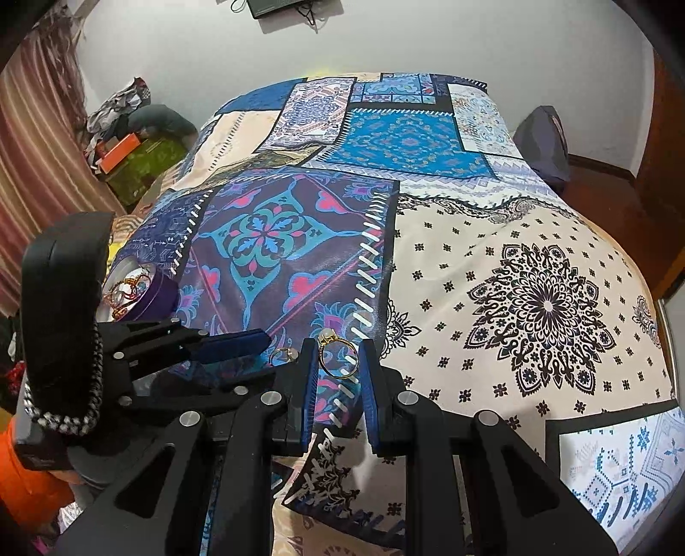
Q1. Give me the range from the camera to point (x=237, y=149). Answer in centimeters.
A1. Around 50 cm

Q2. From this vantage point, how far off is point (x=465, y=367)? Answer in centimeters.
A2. Around 11 cm

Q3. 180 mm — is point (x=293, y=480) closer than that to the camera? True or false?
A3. True

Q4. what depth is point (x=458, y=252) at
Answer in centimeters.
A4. Around 17 cm

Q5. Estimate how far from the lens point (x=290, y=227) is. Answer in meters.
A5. Around 0.22 m

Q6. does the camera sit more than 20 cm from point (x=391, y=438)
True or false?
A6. False

